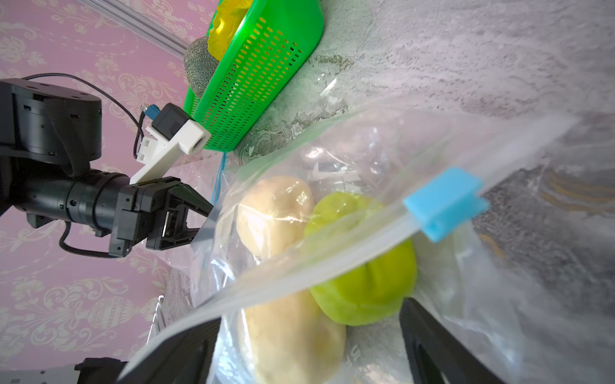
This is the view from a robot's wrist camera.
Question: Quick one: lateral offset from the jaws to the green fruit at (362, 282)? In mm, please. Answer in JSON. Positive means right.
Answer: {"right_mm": 27}

